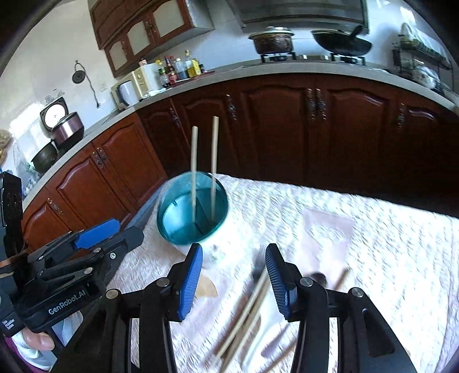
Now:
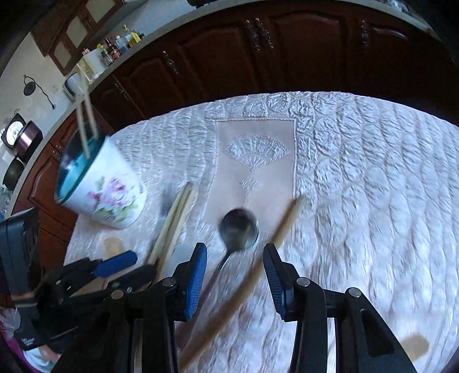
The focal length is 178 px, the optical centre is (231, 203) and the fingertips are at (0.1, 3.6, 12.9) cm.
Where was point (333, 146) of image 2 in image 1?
[371, 240]
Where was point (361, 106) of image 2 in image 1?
[391, 214]
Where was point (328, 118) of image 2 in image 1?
[372, 222]
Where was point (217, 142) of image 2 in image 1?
[302, 222]
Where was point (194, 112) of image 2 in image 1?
[288, 194]
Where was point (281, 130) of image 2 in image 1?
[345, 226]
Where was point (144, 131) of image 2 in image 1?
[236, 190]
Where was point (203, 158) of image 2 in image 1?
[291, 232]
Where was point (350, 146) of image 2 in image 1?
[379, 240]
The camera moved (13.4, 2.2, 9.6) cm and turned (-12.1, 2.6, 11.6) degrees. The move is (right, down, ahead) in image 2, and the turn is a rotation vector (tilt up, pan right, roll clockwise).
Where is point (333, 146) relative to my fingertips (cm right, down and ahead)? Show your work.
Same point in image 1: (371, 240)
Lens distortion: too large to triangulate
Depth ≈ 15.5 cm
Right of the camera ≈ 10.6 cm
Down from the camera ≈ -5.9 cm
From the fingertips = (right, down, depth) - fingertips = (10.6, -5.9, 15.5) - (0.1, 3.6, 12.9) = (10.5, -9.5, 2.6) cm
Between the fingers? no
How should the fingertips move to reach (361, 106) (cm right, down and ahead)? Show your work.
Same point in image 1: (391, 214)
Lens distortion: too large to triangulate
Depth ≈ 13.6 cm
Right of the camera ≈ 14.6 cm
Down from the camera ≈ -11.0 cm
From the fingertips = (right, down, depth) - fingertips = (14.6, -11.0, 13.6) - (0.1, 3.6, 12.9) = (14.5, -14.6, 0.7) cm
Between the fingers? no
